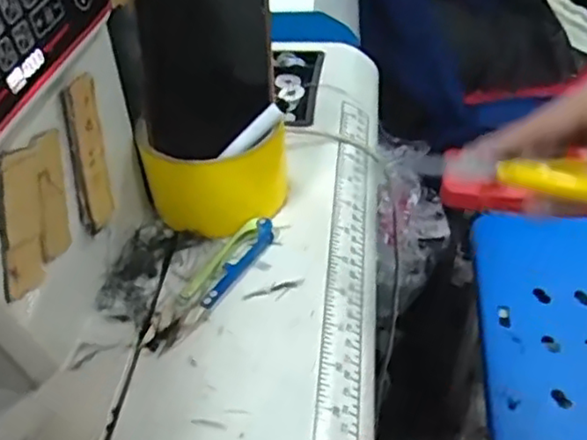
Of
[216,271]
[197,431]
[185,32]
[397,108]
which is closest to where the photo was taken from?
[197,431]

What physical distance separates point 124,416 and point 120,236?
108mm

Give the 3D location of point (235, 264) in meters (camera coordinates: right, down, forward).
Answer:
(-0.034, 0.026, 0.385)

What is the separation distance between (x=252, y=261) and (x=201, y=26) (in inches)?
11.85

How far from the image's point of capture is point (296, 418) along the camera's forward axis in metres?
0.310

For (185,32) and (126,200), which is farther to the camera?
(185,32)

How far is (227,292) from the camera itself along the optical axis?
36.4cm

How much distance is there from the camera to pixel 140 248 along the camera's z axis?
1.305ft

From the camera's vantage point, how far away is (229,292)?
36.3 cm

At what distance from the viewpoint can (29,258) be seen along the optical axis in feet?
0.959

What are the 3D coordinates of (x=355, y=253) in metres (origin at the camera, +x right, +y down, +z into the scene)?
(0.038, 0.020, 0.403)

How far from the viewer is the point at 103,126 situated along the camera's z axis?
1.136 feet

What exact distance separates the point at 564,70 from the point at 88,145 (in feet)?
2.809

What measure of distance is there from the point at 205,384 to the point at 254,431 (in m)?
0.036

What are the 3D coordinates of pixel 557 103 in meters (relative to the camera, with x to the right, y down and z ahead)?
(0.130, -0.057, 0.325)

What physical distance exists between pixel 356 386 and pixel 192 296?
102 mm

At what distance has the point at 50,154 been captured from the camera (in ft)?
0.997

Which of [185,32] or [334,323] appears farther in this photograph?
[185,32]

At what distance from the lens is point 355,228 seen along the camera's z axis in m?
0.418

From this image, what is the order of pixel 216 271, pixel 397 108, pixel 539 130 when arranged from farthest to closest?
1. pixel 397 108
2. pixel 216 271
3. pixel 539 130

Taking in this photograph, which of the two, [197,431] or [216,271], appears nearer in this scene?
[197,431]

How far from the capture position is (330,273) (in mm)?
380

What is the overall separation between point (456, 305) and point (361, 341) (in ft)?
3.388
